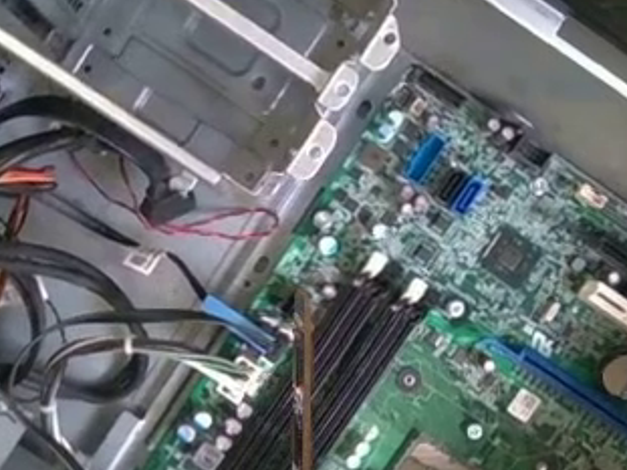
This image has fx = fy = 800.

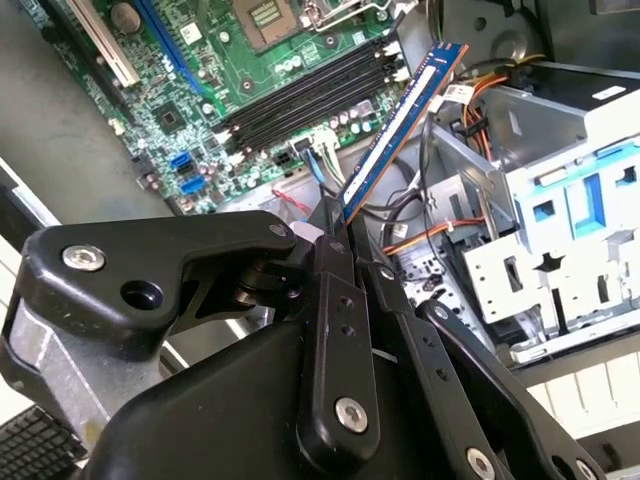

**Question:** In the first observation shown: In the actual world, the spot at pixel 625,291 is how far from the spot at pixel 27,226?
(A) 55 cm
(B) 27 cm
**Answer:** B

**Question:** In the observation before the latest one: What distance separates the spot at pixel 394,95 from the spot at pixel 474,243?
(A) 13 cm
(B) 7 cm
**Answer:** B

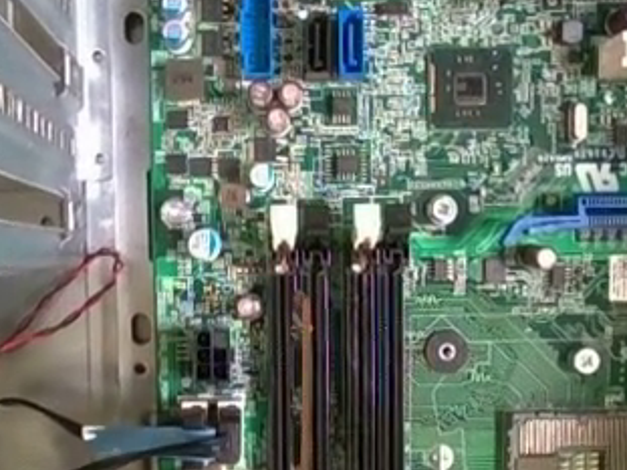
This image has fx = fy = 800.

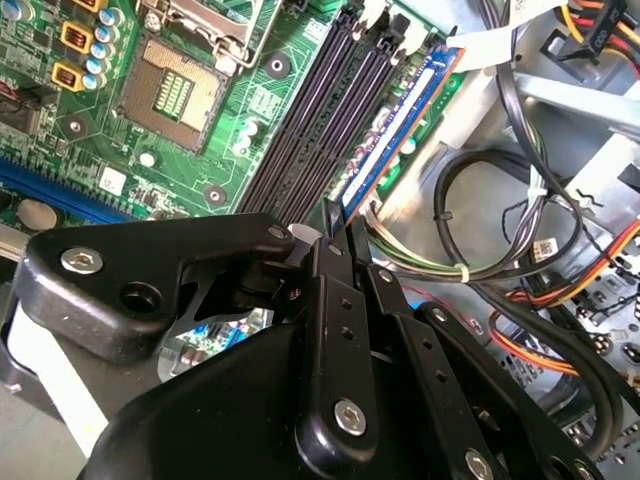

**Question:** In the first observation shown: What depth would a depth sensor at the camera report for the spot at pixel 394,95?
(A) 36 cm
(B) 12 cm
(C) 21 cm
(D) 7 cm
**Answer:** A

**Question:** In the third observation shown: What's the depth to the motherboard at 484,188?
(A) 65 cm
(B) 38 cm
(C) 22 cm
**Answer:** C

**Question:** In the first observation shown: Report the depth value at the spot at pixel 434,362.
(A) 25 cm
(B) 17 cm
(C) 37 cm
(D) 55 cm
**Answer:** C

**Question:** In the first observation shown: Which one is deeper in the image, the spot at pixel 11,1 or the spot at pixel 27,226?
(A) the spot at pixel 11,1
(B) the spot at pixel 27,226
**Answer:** B

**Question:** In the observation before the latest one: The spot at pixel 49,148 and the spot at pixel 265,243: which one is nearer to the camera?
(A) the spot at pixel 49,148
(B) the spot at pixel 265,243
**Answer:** A

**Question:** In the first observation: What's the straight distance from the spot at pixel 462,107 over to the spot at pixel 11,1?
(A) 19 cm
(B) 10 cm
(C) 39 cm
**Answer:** A

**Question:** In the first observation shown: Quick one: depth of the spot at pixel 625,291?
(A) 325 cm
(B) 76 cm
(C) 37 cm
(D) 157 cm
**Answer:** C

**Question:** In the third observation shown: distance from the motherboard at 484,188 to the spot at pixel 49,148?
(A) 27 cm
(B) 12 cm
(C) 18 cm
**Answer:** B

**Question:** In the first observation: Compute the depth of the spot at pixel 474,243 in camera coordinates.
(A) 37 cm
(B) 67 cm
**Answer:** A

